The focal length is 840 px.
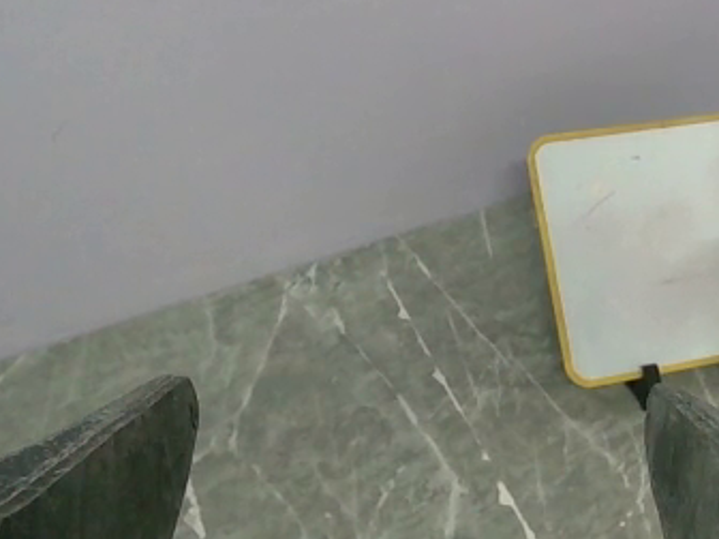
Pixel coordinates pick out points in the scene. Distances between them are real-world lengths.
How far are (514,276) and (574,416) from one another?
15.5 centimetres

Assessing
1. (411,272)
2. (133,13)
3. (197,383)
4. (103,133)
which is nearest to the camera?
(133,13)

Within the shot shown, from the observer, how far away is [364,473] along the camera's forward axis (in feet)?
2.152

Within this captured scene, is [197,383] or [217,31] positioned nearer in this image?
[217,31]

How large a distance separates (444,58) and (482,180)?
160 mm

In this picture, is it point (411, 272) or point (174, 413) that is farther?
point (411, 272)

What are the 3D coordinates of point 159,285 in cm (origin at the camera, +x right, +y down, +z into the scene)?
(-17.3, 1.5, 74.7)

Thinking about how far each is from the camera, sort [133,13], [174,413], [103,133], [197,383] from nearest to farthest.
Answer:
[174,413], [133,13], [103,133], [197,383]

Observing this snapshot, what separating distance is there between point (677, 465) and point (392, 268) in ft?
2.178

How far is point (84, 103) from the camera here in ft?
1.943

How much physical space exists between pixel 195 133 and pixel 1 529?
580mm

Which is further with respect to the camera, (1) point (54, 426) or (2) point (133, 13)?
(1) point (54, 426)

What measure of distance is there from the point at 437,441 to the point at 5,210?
37.1cm

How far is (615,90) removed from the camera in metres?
0.782

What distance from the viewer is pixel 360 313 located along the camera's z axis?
75.9cm

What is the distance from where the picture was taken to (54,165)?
62.1 cm

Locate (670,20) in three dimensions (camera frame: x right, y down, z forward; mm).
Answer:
(282, -226, 743)

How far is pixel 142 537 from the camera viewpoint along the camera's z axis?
0.126m

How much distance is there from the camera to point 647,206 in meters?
0.693

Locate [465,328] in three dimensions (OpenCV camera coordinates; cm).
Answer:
(9.6, 5.3, 74.5)

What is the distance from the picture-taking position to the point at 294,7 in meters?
0.598

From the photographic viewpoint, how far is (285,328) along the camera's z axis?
75.0cm

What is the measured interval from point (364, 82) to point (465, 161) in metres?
0.152
